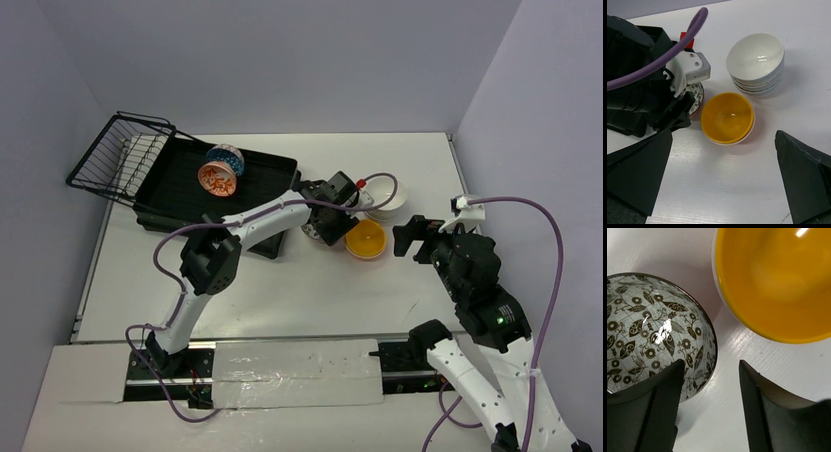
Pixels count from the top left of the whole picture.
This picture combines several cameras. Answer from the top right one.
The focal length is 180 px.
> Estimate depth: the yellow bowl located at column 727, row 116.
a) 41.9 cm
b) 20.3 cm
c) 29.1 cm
a) 41.9 cm
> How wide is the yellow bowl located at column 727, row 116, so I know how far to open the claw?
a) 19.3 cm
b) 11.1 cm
b) 11.1 cm
